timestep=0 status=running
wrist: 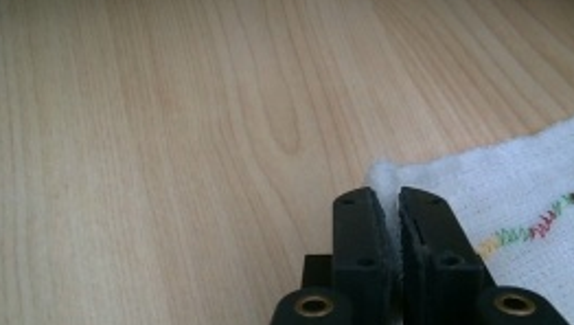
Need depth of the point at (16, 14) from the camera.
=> About 6.7 in
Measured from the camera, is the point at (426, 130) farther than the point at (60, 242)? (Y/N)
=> Y
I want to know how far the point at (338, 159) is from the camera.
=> About 5.7 in
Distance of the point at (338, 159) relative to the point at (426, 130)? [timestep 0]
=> About 1.2 in
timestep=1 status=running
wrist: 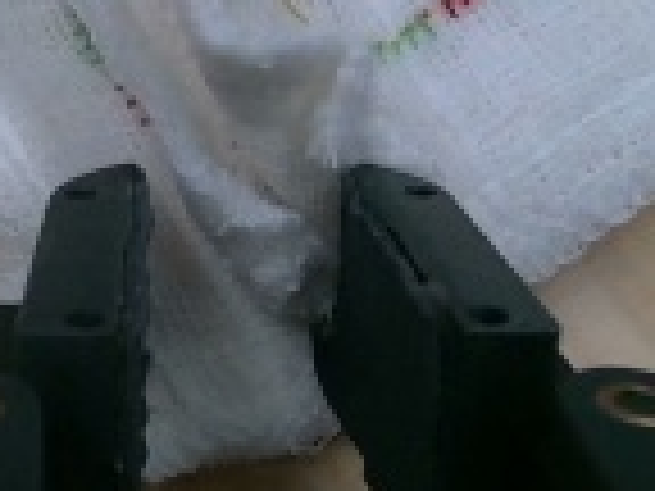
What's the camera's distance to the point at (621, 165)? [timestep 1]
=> About 4.4 in
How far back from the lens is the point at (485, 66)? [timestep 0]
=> About 6.5 in
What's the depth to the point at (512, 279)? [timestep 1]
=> About 3.1 in
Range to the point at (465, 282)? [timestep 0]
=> About 2.9 in
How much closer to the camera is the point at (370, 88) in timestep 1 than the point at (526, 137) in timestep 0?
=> 1.8 in
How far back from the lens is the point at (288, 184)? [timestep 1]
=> About 3.9 in
